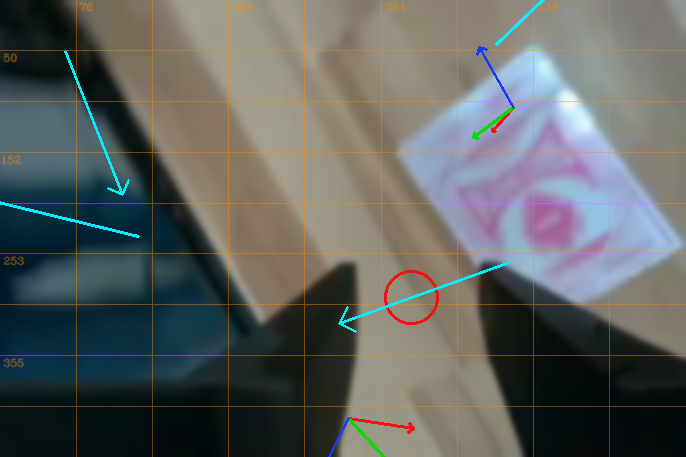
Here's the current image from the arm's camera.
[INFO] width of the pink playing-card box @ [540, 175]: 7 cm.
